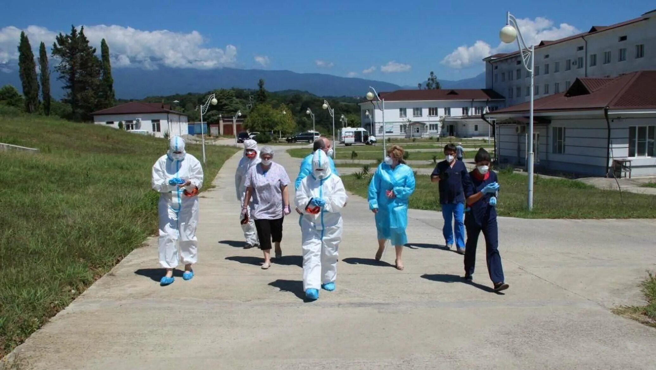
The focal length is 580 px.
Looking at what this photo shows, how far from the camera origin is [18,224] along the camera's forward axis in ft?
31.1

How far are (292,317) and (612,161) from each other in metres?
23.3

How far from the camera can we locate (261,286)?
23.5 feet

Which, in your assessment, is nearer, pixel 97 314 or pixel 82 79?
pixel 97 314

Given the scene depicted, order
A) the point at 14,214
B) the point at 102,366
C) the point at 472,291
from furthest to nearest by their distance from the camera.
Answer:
the point at 14,214 → the point at 472,291 → the point at 102,366

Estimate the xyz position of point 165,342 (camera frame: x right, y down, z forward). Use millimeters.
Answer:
(-1469, 1423, 5266)

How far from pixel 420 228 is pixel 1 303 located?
796cm

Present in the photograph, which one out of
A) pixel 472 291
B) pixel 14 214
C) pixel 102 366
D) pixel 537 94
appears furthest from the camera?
pixel 537 94

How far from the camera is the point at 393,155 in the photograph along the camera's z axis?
801cm

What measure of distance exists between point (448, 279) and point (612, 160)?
2088 centimetres

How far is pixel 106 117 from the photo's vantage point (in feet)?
252

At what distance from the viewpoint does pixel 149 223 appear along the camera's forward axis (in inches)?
440

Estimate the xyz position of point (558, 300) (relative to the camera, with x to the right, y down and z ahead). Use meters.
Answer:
(2.66, 1.33, 6.74)

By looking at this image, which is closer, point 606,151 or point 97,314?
point 97,314

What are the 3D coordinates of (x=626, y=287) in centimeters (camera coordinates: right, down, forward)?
(373, 129, 732)

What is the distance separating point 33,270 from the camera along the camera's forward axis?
22.5ft

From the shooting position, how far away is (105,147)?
35625mm

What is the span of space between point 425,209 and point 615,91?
17.0m

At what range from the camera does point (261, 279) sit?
24.8 feet

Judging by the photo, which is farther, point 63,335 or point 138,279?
point 138,279

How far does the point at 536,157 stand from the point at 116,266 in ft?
90.2

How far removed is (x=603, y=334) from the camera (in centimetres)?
556

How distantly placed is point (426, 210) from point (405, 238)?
23.3 feet
